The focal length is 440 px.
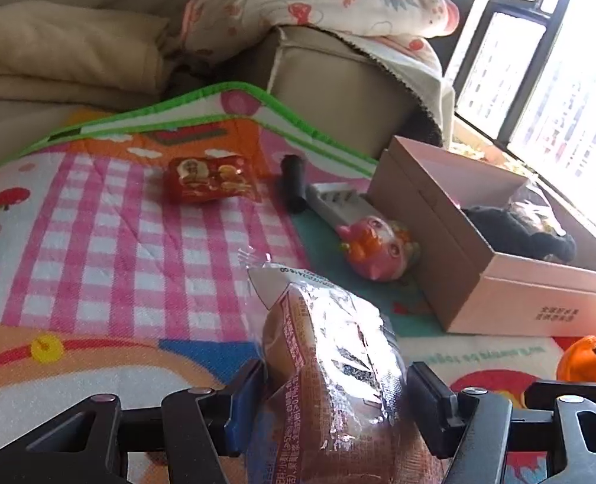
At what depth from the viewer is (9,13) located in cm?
54.8

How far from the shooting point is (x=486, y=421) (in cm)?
8.0

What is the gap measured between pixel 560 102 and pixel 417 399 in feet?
9.391

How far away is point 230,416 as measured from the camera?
0.096 meters

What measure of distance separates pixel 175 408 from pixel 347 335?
0.060 m

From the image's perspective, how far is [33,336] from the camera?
0.186 meters

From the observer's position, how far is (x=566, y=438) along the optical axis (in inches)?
2.58

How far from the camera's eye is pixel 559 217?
41.6cm

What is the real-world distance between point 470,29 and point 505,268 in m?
3.445

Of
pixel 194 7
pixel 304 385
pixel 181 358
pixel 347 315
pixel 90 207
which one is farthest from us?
pixel 194 7

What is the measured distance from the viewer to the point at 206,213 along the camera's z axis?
0.330m

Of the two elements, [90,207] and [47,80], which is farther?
[47,80]

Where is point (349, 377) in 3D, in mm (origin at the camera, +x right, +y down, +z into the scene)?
(14, 38, 118)

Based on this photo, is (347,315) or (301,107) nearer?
(347,315)

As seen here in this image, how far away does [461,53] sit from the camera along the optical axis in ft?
10.255

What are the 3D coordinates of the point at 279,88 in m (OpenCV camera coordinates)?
(-0.023, -0.177, 0.491)

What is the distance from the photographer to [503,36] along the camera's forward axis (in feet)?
8.880

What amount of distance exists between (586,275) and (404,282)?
5.65 inches

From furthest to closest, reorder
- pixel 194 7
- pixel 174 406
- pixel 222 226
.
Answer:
pixel 194 7
pixel 222 226
pixel 174 406

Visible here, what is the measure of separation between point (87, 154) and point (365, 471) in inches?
13.49

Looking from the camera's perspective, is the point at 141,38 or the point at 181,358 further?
the point at 141,38

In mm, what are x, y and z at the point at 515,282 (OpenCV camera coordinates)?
(144, 26, 268)

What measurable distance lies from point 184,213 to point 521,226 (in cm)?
25.0
